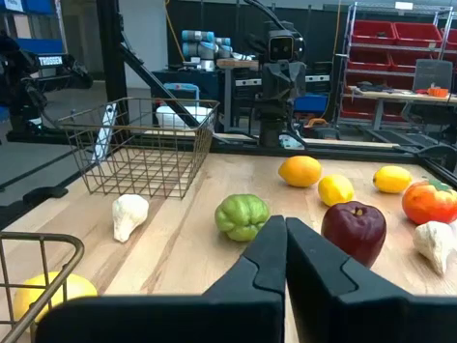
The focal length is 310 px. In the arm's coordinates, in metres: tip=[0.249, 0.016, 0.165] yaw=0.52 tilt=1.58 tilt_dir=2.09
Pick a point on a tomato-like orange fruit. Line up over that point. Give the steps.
Tomato-like orange fruit: at (432, 202)
Going straight down, the gripper lands: below the picture
Error right in the picture ≈ 0.245 m
Error up in the picture ≈ 0.315 m
Picture right, in the arm's axes = (cos(yaw), sin(yaw)) = (cos(0.52), sin(0.52)) = (0.868, 0.497)
Picture up, in the arm's axes = (-sin(yaw), cos(yaw)) = (-0.497, 0.868)
Move = error right × picture right + error up × picture up = 0.245 × (0.868, 0.497) + 0.315 × (-0.497, 0.868) = (0.056, 0.395) m
New position = tip + move = (0.249, 0.016) + (0.056, 0.395) = (0.305, 0.411) m
Length of the move = √(0.056² + 0.395²) = 0.399 m
Lined up before the move (within 0.02 m)? 0.399 ≥ 0.02, so no
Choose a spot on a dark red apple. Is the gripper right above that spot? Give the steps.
Dark red apple: at (355, 221)
Going straight down, the gripper lands: below the picture
Error right in the picture ≈ 0.094 m
Error up in the picture ≈ 0.198 m
Picture right, in the arm's axes = (cos(yaw), sin(yaw)) = (cos(0.52), sin(0.52)) = (0.868, 0.497)
Picture up, in the arm's axes = (-sin(yaw), cos(yaw)) = (-0.497, 0.868)
Move = error right × picture right + error up × picture up = 0.094 × (0.868, 0.497) + 0.198 × (-0.497, 0.868) = (-0.017, 0.219) m
New position = tip + move = (0.249, 0.016) + (-0.017, 0.219) = (0.232, 0.235) m
Length of the move = √((-0.017)² + 0.219²) = 0.220 m
Lined up (within 0.02 m)? 0.220 ≥ 0.02, so no
